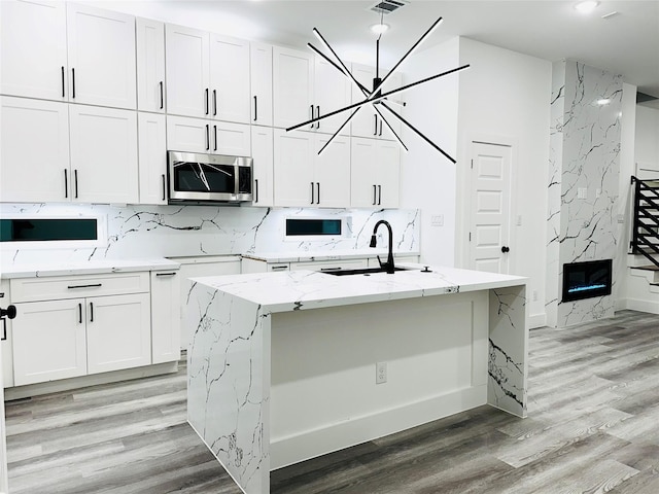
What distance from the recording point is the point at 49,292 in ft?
10.8

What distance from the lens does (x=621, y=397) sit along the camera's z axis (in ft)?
11.0

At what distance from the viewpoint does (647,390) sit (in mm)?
3512

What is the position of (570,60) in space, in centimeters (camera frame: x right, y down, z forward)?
(271, -209, 534)

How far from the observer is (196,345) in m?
2.76

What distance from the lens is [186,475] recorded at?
91.0 inches

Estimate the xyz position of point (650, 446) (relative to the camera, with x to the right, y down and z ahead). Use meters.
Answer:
(1.78, 1.11, 2.65)

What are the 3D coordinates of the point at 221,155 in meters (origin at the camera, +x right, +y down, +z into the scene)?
(-0.95, -0.80, 4.21)

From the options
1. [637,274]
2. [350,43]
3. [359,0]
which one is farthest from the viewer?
[637,274]

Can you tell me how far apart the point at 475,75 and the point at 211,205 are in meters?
2.93

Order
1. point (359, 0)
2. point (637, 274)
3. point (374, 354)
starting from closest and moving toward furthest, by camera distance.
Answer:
point (374, 354) < point (359, 0) < point (637, 274)

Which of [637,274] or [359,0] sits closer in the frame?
[359,0]

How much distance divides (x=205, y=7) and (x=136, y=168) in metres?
1.47

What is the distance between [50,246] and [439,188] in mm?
3604

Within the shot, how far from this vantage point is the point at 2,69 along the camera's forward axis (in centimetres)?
332

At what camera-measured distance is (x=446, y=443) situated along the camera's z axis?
2648 millimetres

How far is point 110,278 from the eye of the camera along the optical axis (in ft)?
11.5

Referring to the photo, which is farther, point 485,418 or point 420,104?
point 420,104

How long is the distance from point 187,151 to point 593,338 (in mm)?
4467

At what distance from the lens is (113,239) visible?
4.15 metres

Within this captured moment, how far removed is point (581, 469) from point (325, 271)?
1.79m

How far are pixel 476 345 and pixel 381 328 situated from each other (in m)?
0.81

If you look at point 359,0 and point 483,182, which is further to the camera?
point 483,182
